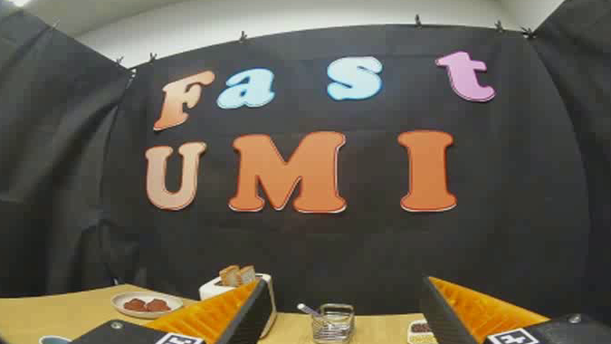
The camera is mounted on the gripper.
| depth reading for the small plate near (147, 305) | 0.748 meters. |
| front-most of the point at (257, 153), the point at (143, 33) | The point at (257, 153). |
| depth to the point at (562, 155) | 0.665 meters. |
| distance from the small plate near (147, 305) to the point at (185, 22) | 1.523 meters. |
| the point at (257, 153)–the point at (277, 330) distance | 0.569 meters. |
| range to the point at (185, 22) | 1.328 meters. |
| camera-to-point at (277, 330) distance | 0.627 meters. |
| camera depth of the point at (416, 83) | 0.830 meters. |
